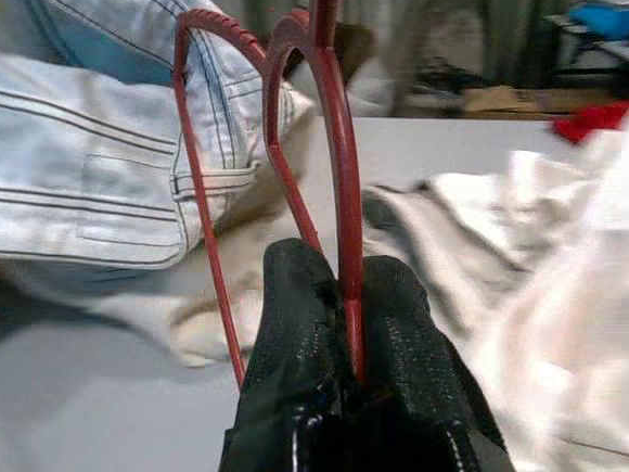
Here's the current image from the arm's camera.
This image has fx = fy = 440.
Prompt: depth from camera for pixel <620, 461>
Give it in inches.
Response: 7.5 in

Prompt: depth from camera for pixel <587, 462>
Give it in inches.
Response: 7.6 in

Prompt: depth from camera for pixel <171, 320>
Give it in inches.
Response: 11.3 in

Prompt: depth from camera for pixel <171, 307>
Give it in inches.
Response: 11.3 in

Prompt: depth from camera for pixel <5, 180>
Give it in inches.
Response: 8.8 in

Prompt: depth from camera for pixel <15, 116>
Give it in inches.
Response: 8.9 in

